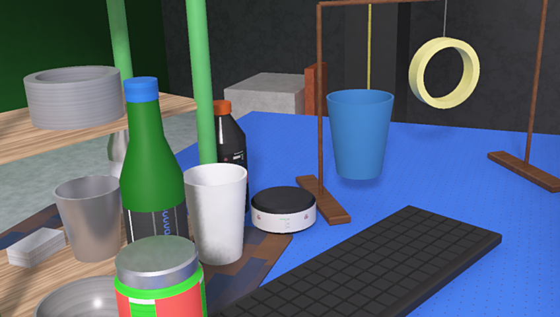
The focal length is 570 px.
The spot at pixel (144, 220) has a depth from the camera of 20.7 inches.
distance from the jar near (160, 279) to the cup near (216, 211) is roughly 8.2 inches
Of the jar near (160, 279) and the cup near (216, 211), the camera is closer to the jar.
Going straight from the spot at pixel (189, 8) to the spot at pixel (109, 148) covers 8.2 inches.
In camera coordinates, the spot at pixel (109, 148) has a depth of 28.4 inches.
Measured from the camera, the spot at pixel (196, 260) is 17.5 inches away.
